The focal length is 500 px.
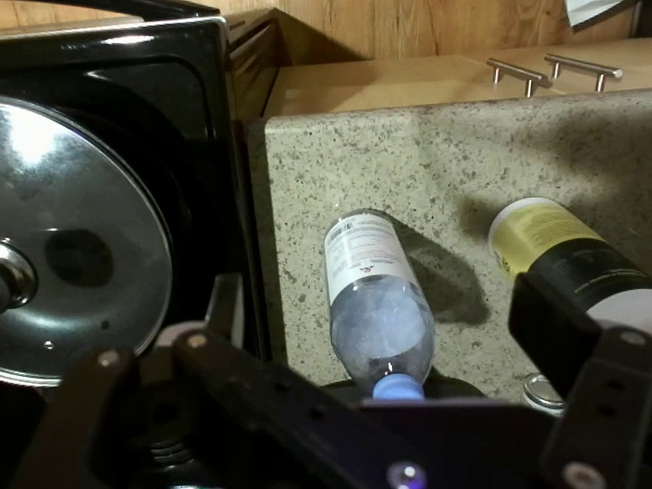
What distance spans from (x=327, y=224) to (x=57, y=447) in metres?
0.454

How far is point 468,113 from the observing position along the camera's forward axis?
1.606 ft

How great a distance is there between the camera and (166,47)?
15.87 inches

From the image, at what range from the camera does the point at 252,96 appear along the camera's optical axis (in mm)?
607

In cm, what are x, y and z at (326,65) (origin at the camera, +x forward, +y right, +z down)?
(116.1, -0.1, -41.6)

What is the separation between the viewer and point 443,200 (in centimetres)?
52.4

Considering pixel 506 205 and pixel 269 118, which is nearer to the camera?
pixel 269 118

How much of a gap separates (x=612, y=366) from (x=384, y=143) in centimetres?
41.0

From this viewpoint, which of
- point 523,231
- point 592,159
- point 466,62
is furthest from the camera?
point 466,62

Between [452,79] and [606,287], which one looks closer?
[606,287]

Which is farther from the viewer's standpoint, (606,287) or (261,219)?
(261,219)

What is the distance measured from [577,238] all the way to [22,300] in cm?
46.0

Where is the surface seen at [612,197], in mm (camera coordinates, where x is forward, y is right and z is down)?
(533, 291, -48)

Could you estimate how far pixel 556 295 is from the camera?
0.147 metres

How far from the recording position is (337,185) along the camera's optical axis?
0.511 m

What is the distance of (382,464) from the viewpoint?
0.072 meters

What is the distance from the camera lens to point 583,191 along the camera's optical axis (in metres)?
0.529

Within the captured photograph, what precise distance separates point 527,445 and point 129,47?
420 mm

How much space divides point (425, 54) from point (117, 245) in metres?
1.031

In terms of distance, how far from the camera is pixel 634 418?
0.089 m

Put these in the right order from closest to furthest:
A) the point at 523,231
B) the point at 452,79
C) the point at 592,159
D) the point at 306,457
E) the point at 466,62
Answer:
the point at 306,457
the point at 523,231
the point at 592,159
the point at 452,79
the point at 466,62

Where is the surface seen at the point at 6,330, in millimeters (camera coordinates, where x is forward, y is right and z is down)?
(454, -306, 82)

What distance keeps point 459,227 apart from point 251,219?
8.59 inches
